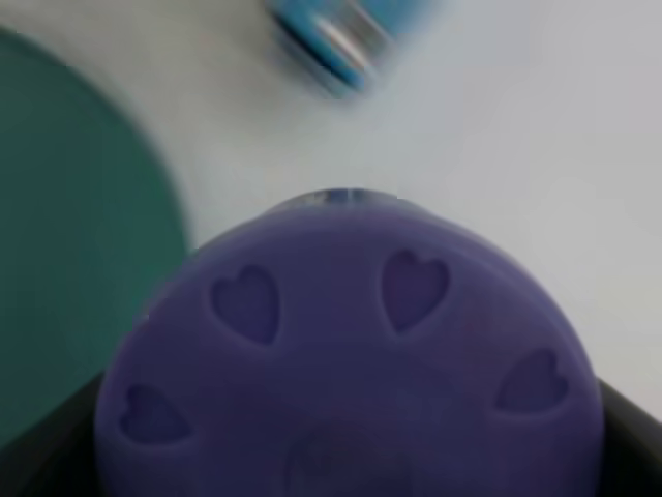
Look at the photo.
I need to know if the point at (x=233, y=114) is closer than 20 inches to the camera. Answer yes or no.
Yes

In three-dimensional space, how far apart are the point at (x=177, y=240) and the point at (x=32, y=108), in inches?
3.4 inches

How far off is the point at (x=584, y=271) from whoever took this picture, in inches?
11.4 inches

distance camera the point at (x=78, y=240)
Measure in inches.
11.3 inches

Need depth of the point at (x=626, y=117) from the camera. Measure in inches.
11.0 inches

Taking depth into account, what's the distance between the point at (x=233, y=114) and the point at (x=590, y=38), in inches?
6.3 inches

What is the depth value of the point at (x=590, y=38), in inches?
10.8 inches

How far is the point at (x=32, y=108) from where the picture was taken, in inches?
11.0 inches

